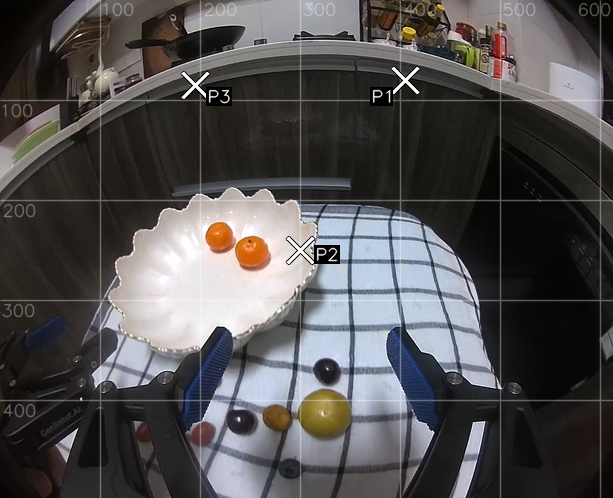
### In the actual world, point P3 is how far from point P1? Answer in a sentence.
My estimate is 53 cm.

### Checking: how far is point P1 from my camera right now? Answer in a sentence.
I'd say 41 cm.

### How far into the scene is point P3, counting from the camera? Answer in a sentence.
I'd say 43 cm.

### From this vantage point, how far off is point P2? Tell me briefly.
Looks like 31 cm.

